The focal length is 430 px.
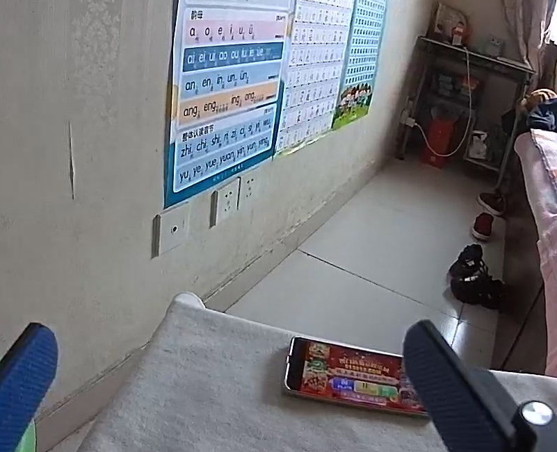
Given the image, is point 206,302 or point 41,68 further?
point 206,302

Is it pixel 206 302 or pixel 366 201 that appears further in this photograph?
pixel 366 201

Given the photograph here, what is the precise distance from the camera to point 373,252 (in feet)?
4.984

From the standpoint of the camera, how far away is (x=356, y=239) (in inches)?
61.81

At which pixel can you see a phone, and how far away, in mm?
(354, 378), 406 mm

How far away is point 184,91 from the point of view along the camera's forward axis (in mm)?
686

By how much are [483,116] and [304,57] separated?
6.141 feet

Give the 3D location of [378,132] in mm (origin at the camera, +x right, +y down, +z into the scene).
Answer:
(486, -441, 1984)

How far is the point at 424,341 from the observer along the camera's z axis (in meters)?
0.101

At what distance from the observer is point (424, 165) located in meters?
2.414

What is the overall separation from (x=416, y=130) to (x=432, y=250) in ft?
3.430

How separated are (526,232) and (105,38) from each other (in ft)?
4.367

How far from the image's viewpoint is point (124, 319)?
772 millimetres

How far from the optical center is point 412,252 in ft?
5.118

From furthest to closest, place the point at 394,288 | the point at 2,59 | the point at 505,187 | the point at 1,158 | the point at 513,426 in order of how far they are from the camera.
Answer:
the point at 505,187 → the point at 394,288 → the point at 1,158 → the point at 2,59 → the point at 513,426

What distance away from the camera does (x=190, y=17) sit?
62.5cm

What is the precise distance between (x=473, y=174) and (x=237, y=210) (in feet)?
6.244

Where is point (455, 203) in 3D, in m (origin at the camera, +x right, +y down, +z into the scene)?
(0.894, -0.107, 2.029)
